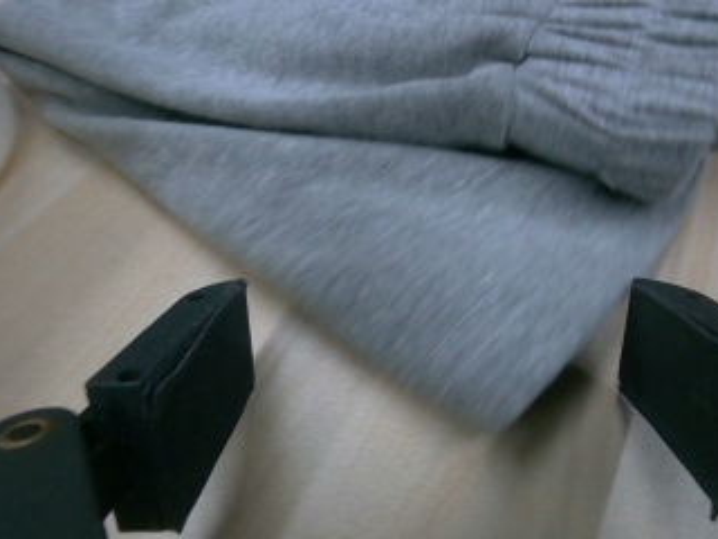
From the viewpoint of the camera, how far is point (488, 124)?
119 millimetres

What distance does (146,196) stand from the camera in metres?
0.131

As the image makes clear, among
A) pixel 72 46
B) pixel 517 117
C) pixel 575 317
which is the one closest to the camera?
pixel 575 317

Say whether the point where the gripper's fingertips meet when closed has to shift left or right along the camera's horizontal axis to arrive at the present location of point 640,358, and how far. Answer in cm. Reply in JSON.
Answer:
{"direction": "right", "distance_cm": 3.2}

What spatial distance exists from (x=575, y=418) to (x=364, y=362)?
1.76 inches

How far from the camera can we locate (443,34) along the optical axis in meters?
0.127

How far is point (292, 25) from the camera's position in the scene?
15.1cm

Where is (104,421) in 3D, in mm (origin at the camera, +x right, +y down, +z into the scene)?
(-32, 19, 65)

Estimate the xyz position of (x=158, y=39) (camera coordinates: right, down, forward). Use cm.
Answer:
(-6.6, -7.6, 16.5)

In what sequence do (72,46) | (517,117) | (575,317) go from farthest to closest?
1. (72,46)
2. (517,117)
3. (575,317)

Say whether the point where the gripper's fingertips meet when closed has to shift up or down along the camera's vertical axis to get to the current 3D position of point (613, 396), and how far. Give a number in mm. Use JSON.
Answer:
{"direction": "down", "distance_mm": 19}

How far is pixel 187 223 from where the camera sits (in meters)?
0.123

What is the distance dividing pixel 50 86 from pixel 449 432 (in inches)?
6.17

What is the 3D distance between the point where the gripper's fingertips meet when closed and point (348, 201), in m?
0.033

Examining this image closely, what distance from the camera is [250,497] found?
9.4 cm

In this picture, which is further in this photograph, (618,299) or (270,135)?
(270,135)

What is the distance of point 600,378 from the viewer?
0.098 meters

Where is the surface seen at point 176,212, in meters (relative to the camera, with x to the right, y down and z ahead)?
(-0.045, -0.014, 0.126)

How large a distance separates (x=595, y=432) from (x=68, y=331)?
0.121m

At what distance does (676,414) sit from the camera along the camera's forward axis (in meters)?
0.076

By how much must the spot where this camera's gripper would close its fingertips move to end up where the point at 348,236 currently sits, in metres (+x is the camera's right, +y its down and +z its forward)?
(-0.021, -0.015, 0.000)

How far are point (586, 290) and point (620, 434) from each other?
3.2 centimetres

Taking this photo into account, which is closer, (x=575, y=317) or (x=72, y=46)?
(x=575, y=317)

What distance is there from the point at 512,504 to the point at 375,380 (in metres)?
0.040

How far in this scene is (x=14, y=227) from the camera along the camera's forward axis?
136mm

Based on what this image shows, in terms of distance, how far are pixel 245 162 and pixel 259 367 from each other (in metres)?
0.058
